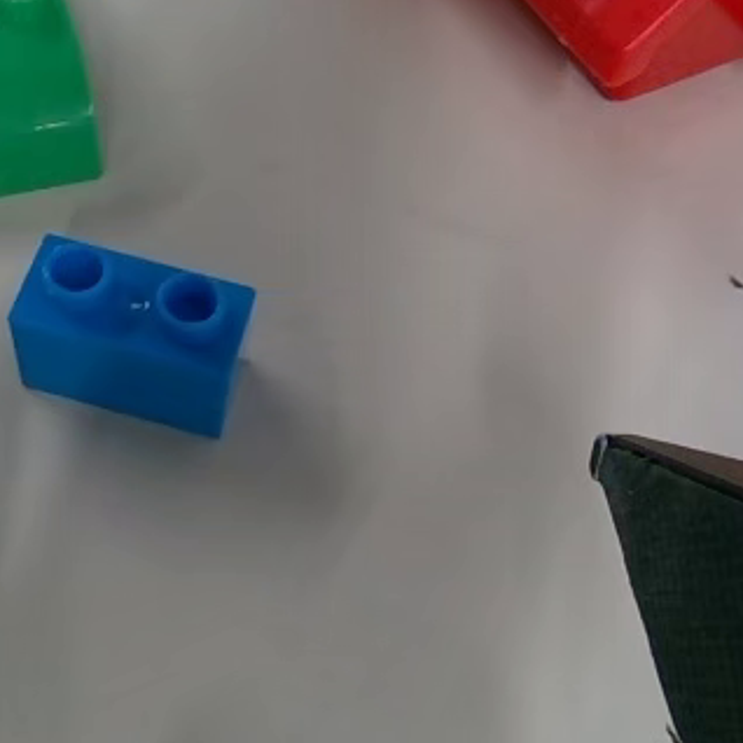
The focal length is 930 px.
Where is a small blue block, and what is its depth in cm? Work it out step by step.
Location: (125, 335)
Edges: (14, 304), (237, 364)
Size in the image = √((237 − 14)² + (364 − 304)²) = 231 px
True size ≈ 3.3 cm
Depth = focal length × true size / size in the image = 930 × 3.3 / 231 = 13.3 cm
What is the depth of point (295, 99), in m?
0.182
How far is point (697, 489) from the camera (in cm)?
8.3
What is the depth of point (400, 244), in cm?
16.7
